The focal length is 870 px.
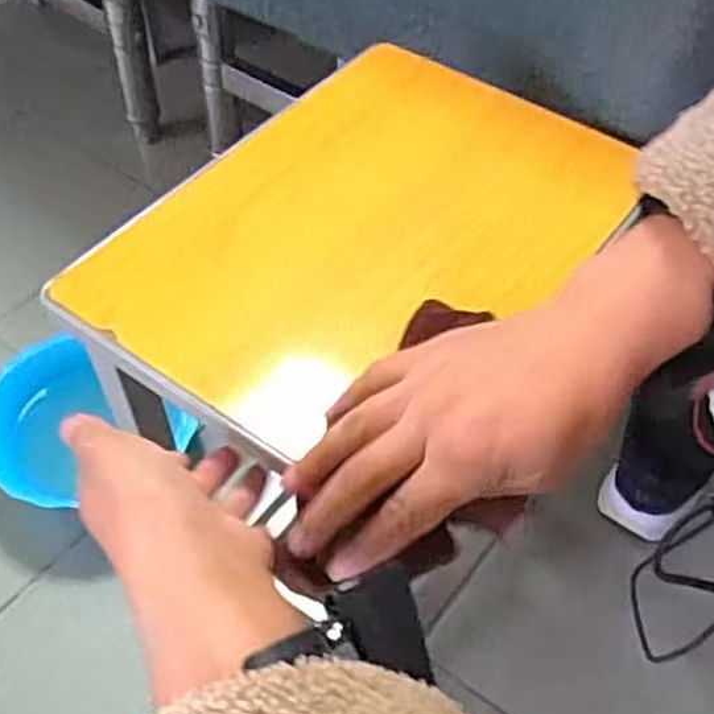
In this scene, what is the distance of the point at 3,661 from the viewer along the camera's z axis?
78.2 cm

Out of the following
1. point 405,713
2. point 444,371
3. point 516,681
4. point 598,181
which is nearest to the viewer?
point 405,713

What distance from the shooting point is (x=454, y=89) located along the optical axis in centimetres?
60.9

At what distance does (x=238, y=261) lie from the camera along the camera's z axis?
0.500m

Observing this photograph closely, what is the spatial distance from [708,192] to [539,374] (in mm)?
93

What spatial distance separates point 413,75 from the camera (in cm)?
61.6

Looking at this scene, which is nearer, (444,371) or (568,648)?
(444,371)

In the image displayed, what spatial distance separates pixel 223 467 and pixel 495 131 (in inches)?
11.55

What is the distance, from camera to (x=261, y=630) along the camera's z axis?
278 millimetres

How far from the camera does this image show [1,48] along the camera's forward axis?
1582mm

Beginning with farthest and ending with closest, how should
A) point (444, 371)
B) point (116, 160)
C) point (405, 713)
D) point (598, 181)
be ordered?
1. point (116, 160)
2. point (598, 181)
3. point (444, 371)
4. point (405, 713)

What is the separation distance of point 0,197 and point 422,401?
101.1cm

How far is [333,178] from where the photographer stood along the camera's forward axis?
0.536 m

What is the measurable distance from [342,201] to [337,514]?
0.224 meters

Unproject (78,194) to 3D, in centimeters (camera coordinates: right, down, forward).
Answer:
(-38.0, -22.0, 120.5)

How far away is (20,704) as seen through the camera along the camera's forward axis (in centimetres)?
76.0

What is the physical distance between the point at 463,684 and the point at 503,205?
0.453 meters

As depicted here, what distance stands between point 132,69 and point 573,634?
2.933 feet

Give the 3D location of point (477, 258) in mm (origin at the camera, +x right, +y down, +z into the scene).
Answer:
(71, -57, 510)

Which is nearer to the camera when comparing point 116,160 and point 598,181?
point 598,181

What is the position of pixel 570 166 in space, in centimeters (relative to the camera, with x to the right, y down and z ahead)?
(13.6, -11.9, 55.0)

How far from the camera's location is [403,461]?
0.359 meters
